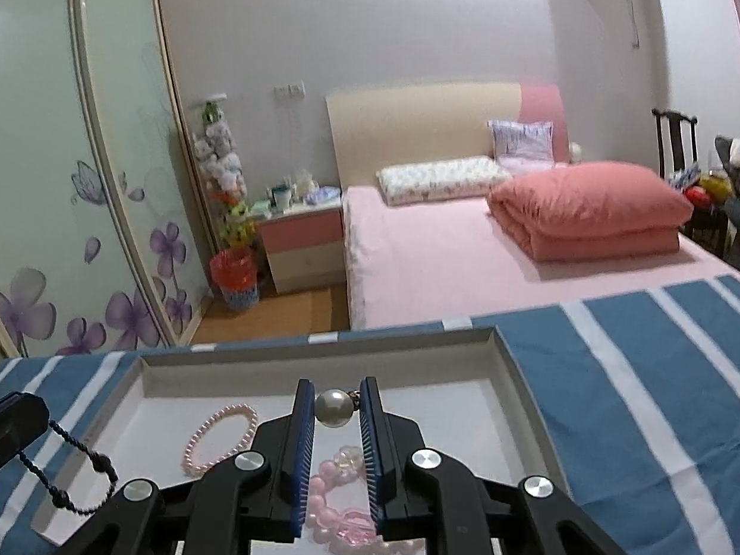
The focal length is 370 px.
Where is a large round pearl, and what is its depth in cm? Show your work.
Position in the image: (333, 409)
Opposite edges: (335, 388), (335, 428)
Apparent size = 428 − 388 = 40 px
True size ≈ 1.4 cm
Distance = focal length × true size / apparent size = 370 × 1.4 / 40 = 12.9 cm
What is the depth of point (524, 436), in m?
0.201
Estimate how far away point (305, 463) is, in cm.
8.2
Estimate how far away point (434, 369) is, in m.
0.282
